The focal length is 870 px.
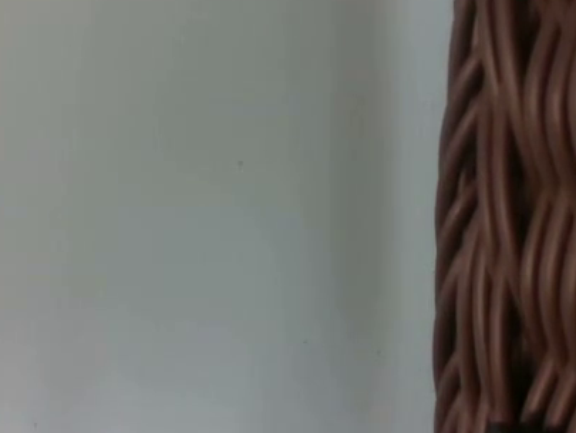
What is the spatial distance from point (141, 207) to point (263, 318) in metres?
0.065

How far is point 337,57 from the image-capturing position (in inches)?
13.34

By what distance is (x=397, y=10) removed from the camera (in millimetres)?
351

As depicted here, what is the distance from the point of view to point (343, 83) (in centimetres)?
34.1

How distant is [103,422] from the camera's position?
11.80 inches

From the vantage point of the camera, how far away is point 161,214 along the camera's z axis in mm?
306

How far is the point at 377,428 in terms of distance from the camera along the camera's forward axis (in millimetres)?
360

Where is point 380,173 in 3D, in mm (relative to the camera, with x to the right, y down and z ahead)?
(37, -17, 352)

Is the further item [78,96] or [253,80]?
[253,80]

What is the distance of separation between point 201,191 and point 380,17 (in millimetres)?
102

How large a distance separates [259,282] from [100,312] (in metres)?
0.063

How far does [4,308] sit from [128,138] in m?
0.070

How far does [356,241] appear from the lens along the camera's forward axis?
0.349 m

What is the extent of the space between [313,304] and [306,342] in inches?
0.60

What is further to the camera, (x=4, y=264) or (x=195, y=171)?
(x=195, y=171)

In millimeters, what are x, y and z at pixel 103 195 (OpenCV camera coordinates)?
(-63, -7, 295)

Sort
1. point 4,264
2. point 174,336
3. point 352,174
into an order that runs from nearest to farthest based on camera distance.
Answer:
1. point 4,264
2. point 174,336
3. point 352,174

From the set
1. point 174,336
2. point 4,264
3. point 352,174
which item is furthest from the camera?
point 352,174

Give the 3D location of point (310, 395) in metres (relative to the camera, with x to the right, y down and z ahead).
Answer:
(0.009, 0.070, 0.343)

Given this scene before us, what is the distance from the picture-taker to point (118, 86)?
296mm

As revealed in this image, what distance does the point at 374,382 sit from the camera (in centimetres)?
35.8

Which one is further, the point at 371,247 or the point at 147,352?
the point at 371,247

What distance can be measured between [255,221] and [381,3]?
0.329ft
